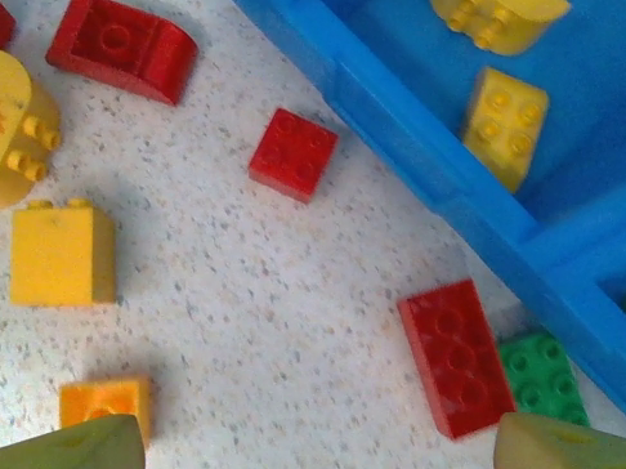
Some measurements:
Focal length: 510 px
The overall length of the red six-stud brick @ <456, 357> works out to 0.06 m.
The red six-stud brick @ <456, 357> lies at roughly 0.22 m from the camera.
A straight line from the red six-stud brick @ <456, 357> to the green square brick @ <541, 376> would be 0.04 m long.
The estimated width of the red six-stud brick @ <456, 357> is 0.04 m.
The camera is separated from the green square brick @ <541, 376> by 0.22 m.
